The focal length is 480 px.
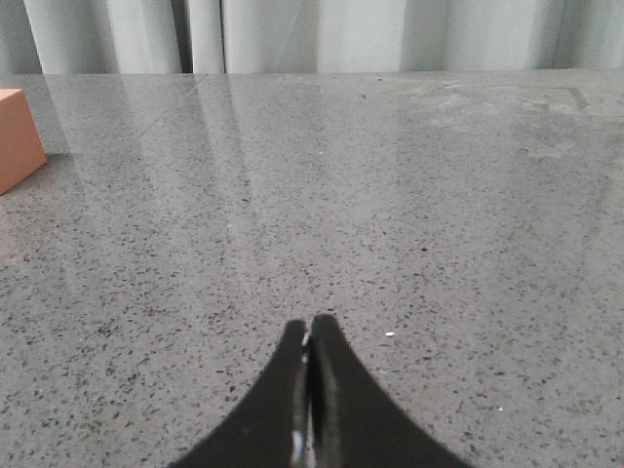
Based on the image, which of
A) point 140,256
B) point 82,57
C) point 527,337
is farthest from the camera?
point 82,57

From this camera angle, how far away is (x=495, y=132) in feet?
1.406

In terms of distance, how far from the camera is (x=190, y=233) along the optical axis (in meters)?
0.294

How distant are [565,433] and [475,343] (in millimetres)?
48

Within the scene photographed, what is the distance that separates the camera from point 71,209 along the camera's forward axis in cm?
32.6

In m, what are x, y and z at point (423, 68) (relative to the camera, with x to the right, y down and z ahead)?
(0.152, -0.204, 0.639)

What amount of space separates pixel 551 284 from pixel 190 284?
18.3 cm

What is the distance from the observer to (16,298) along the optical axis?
0.802 ft

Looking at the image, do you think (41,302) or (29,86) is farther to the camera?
(29,86)

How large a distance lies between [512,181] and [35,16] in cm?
62.2

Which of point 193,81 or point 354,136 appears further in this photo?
point 193,81

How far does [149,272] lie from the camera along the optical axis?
0.260 m

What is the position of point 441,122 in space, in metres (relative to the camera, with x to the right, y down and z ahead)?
(0.125, -0.095, 0.456)

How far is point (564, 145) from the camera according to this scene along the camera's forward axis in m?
0.397

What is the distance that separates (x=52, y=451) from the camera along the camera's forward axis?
0.170 metres

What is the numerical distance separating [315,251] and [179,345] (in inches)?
3.70

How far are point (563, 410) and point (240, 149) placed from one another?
1.010ft

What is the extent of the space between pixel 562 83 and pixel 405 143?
26.9 cm

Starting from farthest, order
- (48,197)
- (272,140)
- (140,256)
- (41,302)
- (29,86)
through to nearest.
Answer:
(29,86)
(272,140)
(48,197)
(140,256)
(41,302)

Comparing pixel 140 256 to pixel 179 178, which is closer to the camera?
pixel 140 256

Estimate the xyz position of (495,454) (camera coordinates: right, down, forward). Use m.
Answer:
(0.063, 0.079, 0.164)

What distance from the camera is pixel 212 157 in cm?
39.8

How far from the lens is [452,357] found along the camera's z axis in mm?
202
